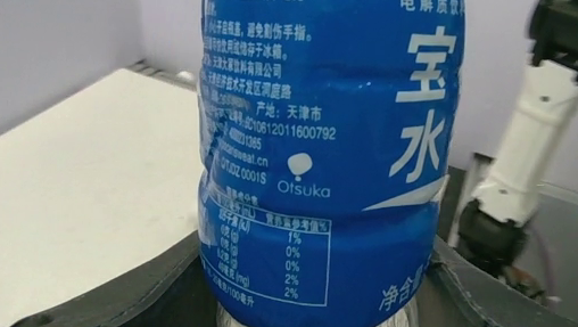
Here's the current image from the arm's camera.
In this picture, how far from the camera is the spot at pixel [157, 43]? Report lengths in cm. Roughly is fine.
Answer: Estimated at 110 centimetres.
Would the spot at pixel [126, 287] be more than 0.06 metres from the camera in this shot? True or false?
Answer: True.
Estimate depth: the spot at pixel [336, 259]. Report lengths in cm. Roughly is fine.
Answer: The spot at pixel [336, 259] sits about 9 centimetres away.
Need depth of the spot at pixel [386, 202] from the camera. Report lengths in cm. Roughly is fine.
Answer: Roughly 9 centimetres from the viewpoint.
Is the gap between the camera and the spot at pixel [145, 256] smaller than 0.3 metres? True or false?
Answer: False.
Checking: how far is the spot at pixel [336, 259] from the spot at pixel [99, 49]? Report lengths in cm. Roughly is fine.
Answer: It comes to 103 centimetres.
